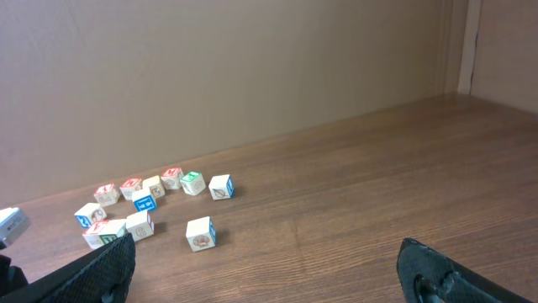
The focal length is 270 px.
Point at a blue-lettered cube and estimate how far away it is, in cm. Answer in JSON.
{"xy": [221, 184], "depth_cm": 44.4}
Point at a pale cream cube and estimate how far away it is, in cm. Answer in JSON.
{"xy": [140, 227], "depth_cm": 39.7}
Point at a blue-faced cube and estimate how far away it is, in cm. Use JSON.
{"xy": [145, 202], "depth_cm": 46.4}
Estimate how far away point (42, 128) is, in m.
0.556
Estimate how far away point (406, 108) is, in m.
0.623
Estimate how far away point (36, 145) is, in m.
0.569
